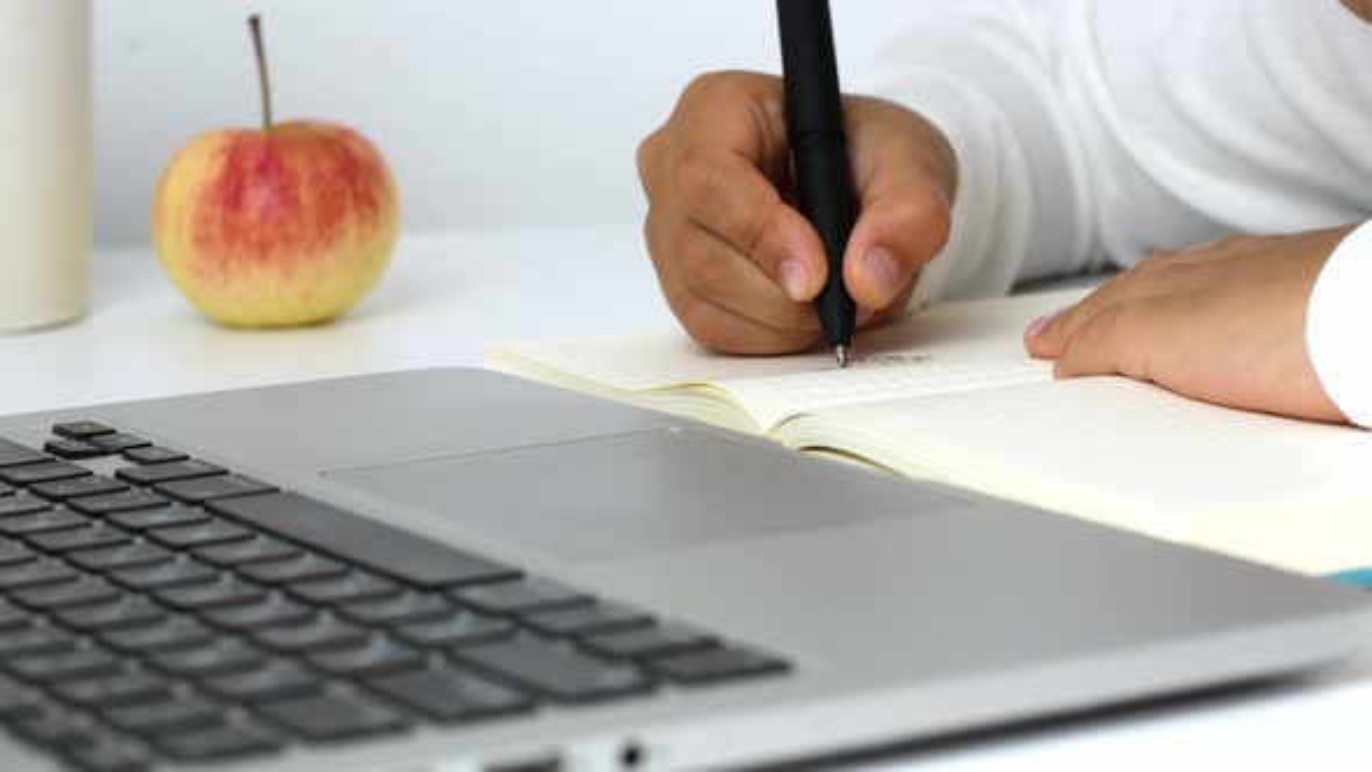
Now find how far the apple at pixel (275, 219) is from the laptop trackpad at pixel (638, 494). [centimeters] No need to be exact. Format: JSON Answer: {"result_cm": 40}
Estimate the camera's range to the keyboard key at pixel (361, 540). [centimeters] No need to be exact. Format: JSON Answer: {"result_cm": 64}
Q: distance between the keyboard key at pixel (361, 540) and the point at (1131, 375) (centimeters)? No need to be exact. Format: JSON Answer: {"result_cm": 24}
Is the apple at pixel (275, 219) farther from the camera than the laptop trackpad? Format: JSON Answer: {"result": true}
Is the point at (1131, 375) nearer the camera than the point at (17, 5) is? Format: JSON Answer: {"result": true}
The point at (222, 63) or the point at (1354, 89), which one's closer? Format: JSON Answer: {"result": "point at (1354, 89)"}
